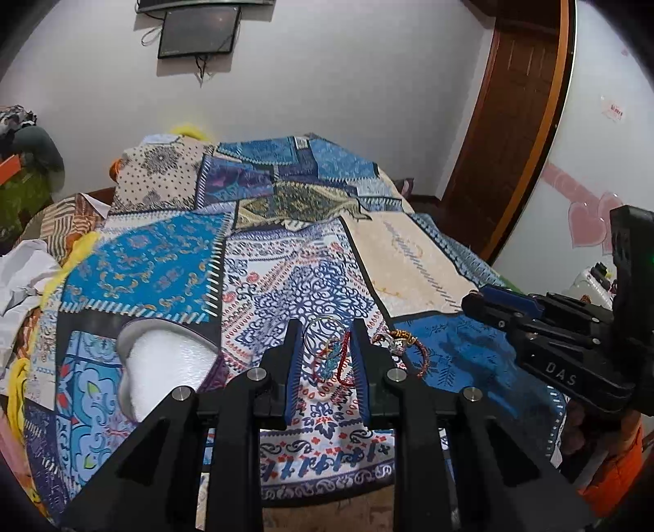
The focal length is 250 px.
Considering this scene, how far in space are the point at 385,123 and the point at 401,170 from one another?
45.0cm

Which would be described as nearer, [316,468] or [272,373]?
[272,373]

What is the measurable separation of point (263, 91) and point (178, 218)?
1153 mm

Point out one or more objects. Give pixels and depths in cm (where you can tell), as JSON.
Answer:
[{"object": "white padded heart-shaped box", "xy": [163, 364], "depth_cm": 16.0}, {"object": "blue charm", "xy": [333, 360], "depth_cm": 18.2}, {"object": "thin silver ring", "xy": [322, 327]}]

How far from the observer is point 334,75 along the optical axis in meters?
1.19

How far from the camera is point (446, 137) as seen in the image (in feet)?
5.83

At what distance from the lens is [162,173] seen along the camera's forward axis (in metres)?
0.45

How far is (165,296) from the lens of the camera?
0.774 feet

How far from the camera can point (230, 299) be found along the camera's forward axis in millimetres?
256

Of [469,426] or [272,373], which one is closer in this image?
[469,426]

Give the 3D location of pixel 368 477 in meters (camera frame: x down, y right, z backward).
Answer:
(0.120, 0.023, -0.102)

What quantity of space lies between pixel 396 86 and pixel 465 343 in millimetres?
1741

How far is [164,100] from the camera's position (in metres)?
0.91

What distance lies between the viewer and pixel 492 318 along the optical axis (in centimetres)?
14.2

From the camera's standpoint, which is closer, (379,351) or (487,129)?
(379,351)

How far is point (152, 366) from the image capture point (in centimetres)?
15.6

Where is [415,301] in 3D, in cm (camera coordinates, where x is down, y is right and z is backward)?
(3.9, 9.2, -24.9)

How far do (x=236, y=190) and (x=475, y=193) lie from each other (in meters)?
1.88
